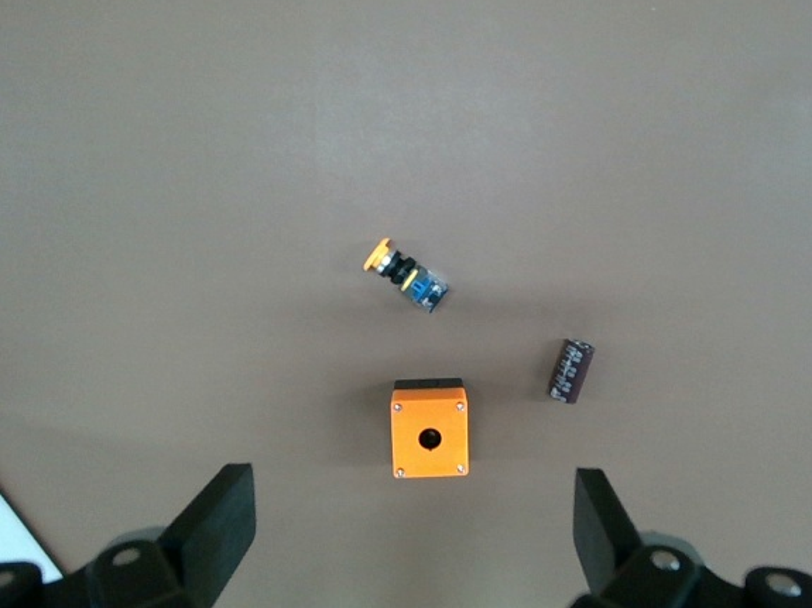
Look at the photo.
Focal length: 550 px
**How far is the fingertip position from the orange box seen at <428, 408> (inches)?**
About 14 in.

